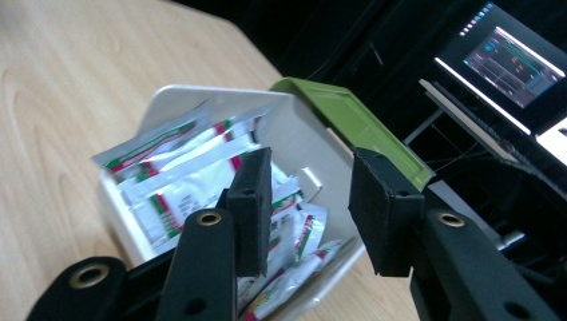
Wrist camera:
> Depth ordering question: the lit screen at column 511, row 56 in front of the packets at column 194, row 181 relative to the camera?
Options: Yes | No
No
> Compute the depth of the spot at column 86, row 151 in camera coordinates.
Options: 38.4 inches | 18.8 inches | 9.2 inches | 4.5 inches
9.2 inches
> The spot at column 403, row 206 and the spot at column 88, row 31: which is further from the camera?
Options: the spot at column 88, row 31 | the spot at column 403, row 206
the spot at column 88, row 31
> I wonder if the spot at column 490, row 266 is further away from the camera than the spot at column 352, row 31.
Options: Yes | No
No
